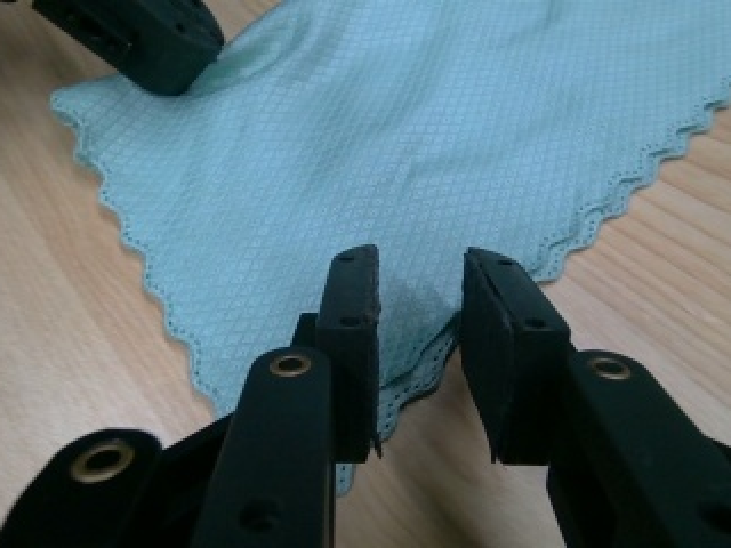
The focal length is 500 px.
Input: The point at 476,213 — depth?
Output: ~0.113 m
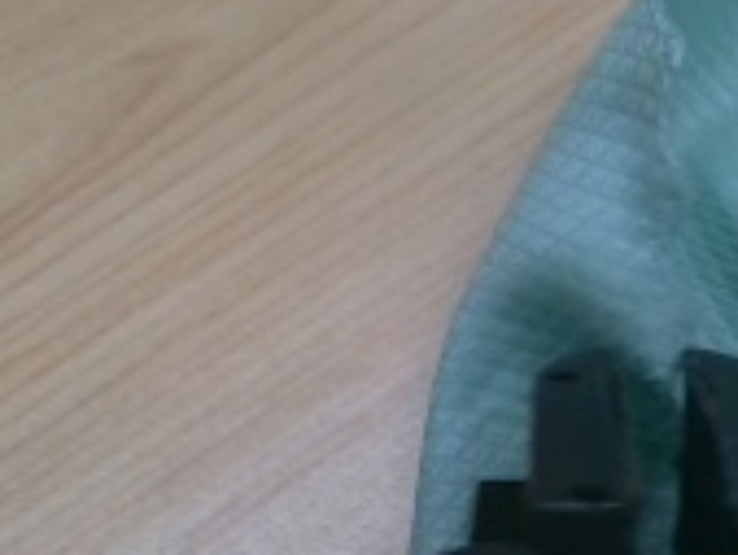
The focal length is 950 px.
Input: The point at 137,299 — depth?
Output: ~0.140 m
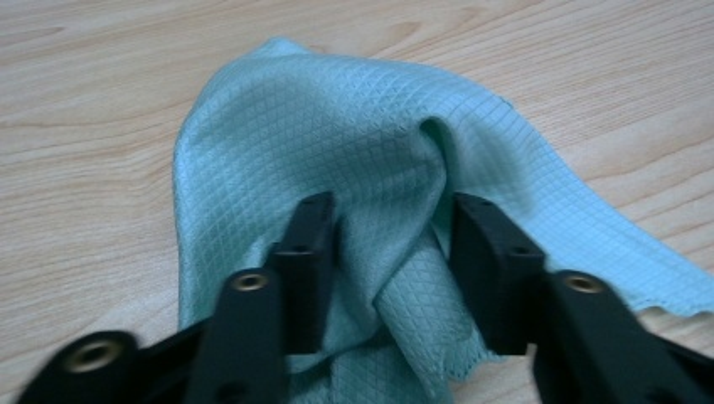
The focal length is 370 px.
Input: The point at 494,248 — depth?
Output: ~0.072 m
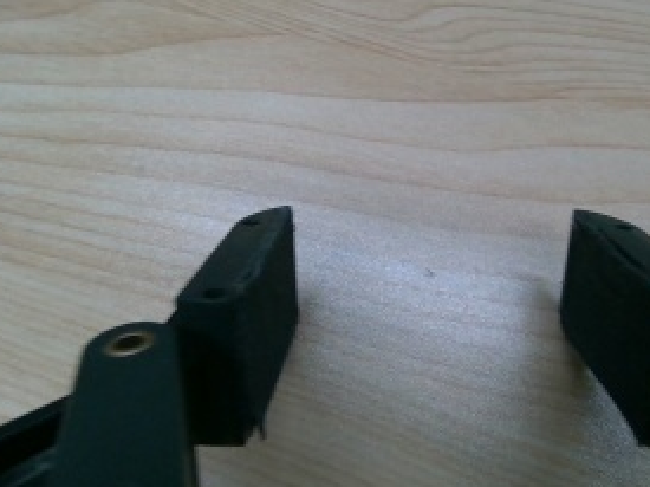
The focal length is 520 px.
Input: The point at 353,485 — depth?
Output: ~0.092 m
